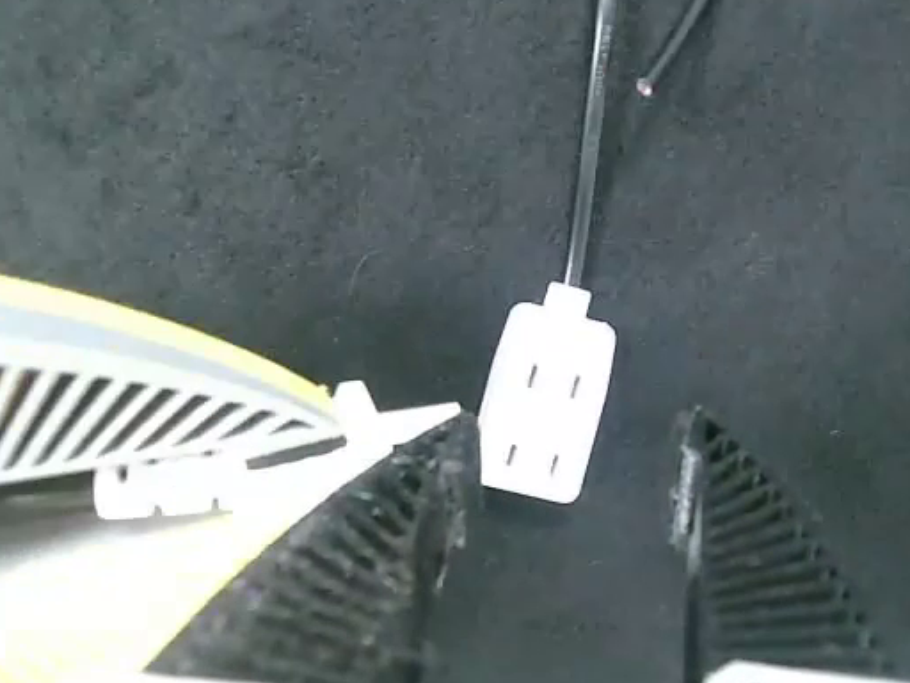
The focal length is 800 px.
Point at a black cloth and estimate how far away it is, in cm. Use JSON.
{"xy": [287, 139], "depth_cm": 21.5}
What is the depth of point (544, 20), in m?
0.218
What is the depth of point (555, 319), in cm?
21.2
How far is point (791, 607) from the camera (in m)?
0.091
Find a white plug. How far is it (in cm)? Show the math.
Pixel: (548, 385)
Opposite edges: (519, 493), (573, 286)
Apparent size = sqrt((573 - 519)**2 + (493 - 286)**2) = 214 px
Actual size ~ 5.7 cm
Depth = focal length * actual size / apparent size = 800 * 5.7 / 214 = 21.3 cm
